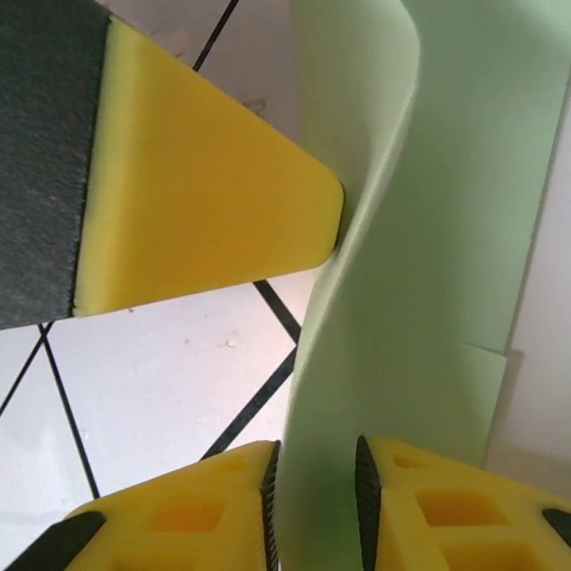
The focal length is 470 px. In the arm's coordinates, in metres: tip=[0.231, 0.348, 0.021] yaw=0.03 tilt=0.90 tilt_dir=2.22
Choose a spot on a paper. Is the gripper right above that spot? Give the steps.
Paper: at (419, 290)
Where the gripper would land: (321, 464)
Offset right in the image ≈ 0.021 m
Offset up in the image ≈ 0.032 m
Image right, in the arm's axes = (cos(yaw), sin(yaw)) = (cos(0.03), sin(0.03)) = (1.000, 0.030)
Image up, in the arm's axes = (-sin(yaw), cos(yaw)) = (-0.030, 1.000)
Move = offset right × image right + offset up × image up = 0.021 × (1.000, 0.030) + 0.032 × (-0.030, 1.000) = (0.020, 0.033) m
New position = tip + move = (0.231, 0.348) + (0.020, 0.033) = (0.251, 0.381) m
Length of the move = √(0.020² + 0.033²) = 0.039 m
Lined up (within 0.02 m)? 0.039 ≥ 0.02, so no
